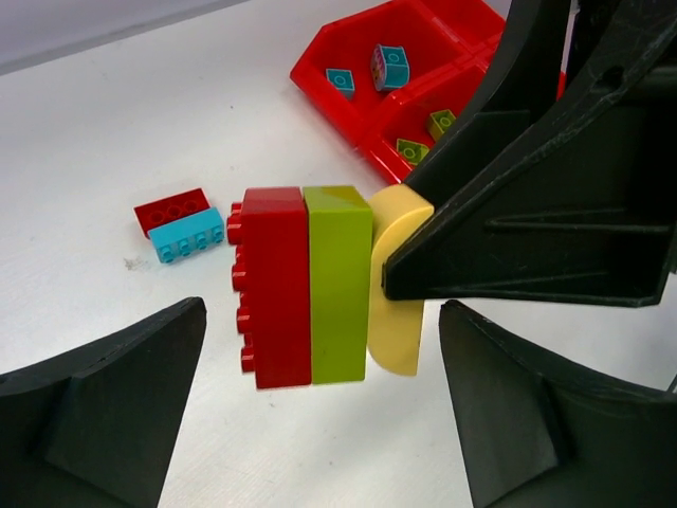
Question: From the camera's viewpoint, should the red lego at <267, 224> be moved left or right to close the sideways gap to the yellow strip?
Answer: right

Question: To drag a cursor across this photo from the yellow strip to the red lego at <267, 224>, which way would you move the mouse, right or left?
Answer: left

